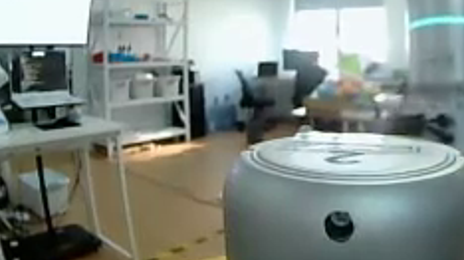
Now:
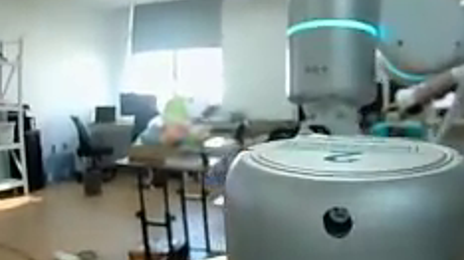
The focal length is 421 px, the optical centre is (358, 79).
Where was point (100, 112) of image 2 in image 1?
[262, 67]
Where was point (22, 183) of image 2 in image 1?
[184, 131]
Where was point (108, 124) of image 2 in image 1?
[269, 78]
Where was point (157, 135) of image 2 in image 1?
[333, 89]
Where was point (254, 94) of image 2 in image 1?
hidden
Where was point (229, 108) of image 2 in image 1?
[391, 65]
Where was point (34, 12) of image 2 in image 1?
out of view
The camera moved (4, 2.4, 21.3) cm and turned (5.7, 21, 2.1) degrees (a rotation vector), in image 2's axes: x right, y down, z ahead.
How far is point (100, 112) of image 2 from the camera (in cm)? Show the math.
Match in image 1: (262, 67)
Lens distortion: too large to triangulate
Depth by eye ≈ 489.3 cm
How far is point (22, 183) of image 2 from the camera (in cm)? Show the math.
Match in image 1: (184, 131)
Lens distortion: too large to triangulate
Depth by eye ≈ 343.7 cm
